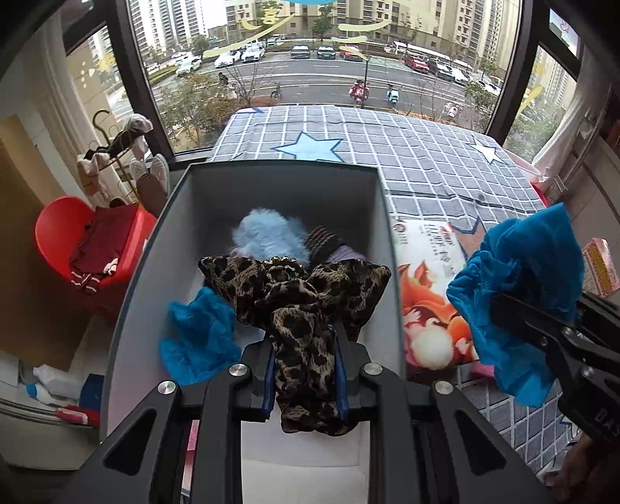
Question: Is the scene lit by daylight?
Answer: Yes, daylight comes in through the large windows.

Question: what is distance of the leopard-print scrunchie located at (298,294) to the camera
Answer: 95 mm

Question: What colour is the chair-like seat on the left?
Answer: It is bright red.

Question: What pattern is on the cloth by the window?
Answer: It has a grid of pale lines with star shapes.

